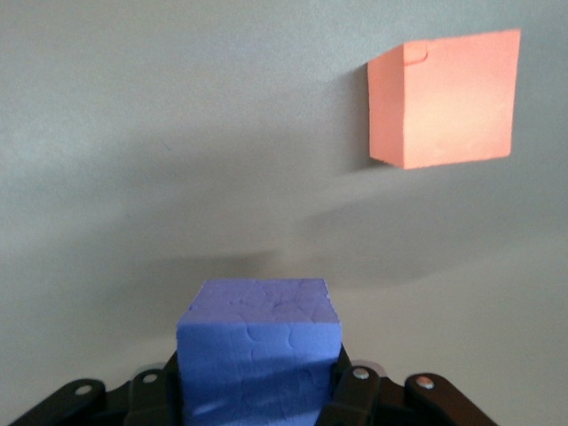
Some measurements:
- Taking image rows numbered from the top, is the row of the orange block seen at <444, 98> minus the row of the purple-blue block seen at <257, 342> positive or negative?
- negative
- To push the orange block seen at <444, 98> off the farther of the photo's left and right edges, which side of it do I poke, left or right?
- right
- If you scanned the image starting at its right edge, which would you reach last, the purple-blue block seen at <257, 342> or the orange block seen at <444, 98>?
- the purple-blue block
- If this photo were flipped upside down, would the orange block seen at <444, 98> appear above the purple-blue block seen at <257, 342>?
- no
